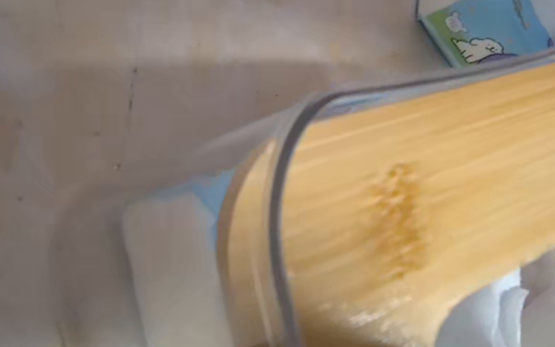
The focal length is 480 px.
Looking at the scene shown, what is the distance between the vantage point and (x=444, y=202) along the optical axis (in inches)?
3.71

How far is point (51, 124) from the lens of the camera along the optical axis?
15.3 centimetres

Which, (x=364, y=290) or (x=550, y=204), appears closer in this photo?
(x=364, y=290)

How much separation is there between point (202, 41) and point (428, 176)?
0.418 feet

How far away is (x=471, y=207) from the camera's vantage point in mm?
97

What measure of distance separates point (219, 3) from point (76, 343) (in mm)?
130

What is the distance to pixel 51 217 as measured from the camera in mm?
151

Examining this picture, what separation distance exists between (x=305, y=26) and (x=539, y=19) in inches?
6.37

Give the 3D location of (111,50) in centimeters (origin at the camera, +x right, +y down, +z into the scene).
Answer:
(-5.6, -4.0, 16.9)

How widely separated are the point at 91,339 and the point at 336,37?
17.5cm

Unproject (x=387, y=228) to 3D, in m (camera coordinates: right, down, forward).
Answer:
(0.021, 0.009, 0.088)

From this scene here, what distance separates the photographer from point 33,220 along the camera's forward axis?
5.82 inches

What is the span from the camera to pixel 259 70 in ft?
0.70

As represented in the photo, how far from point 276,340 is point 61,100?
0.11 metres

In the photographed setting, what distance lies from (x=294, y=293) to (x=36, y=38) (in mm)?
121

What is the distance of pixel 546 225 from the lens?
0.11 m

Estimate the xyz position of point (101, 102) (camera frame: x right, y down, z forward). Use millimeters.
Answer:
(-57, -22, 164)

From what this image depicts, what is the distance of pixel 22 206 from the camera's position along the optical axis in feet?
0.48

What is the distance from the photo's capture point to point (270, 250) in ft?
0.26
